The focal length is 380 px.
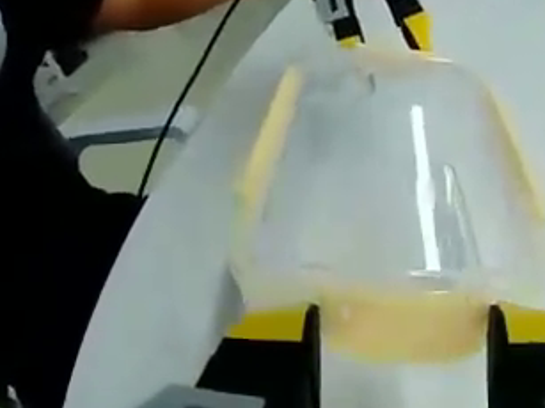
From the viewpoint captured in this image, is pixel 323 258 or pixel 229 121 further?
pixel 229 121

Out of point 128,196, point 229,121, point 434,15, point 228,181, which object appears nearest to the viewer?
point 228,181

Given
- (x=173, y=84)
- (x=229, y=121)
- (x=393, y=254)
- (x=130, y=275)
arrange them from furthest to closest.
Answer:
(x=173, y=84)
(x=229, y=121)
(x=130, y=275)
(x=393, y=254)

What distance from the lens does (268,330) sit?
10.2 centimetres

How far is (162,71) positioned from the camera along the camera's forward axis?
98.44 inches

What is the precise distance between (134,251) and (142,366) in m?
0.097

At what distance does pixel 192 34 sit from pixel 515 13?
296.7 cm

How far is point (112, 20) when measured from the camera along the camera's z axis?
0.436 meters

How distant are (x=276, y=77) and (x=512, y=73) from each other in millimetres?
320

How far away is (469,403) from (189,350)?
15.9 cm

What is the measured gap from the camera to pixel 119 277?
0.264m

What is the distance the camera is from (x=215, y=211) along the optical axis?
0.299 meters

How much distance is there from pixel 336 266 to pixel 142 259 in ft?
0.478

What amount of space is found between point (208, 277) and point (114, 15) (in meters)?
0.381

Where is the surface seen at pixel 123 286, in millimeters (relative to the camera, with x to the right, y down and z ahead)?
(-114, 62, 258)

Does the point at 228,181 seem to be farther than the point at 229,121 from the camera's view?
No

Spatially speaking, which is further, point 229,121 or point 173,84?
point 173,84

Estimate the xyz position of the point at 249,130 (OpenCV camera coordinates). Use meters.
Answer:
(-0.025, -0.073, 0.379)

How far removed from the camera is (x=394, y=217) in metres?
0.247

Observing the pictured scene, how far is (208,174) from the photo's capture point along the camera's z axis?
1.103 ft

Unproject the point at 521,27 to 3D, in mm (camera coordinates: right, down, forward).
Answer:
(454, -336, 536)

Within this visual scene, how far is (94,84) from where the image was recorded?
101.35 inches

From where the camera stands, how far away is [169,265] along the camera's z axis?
0.873 feet
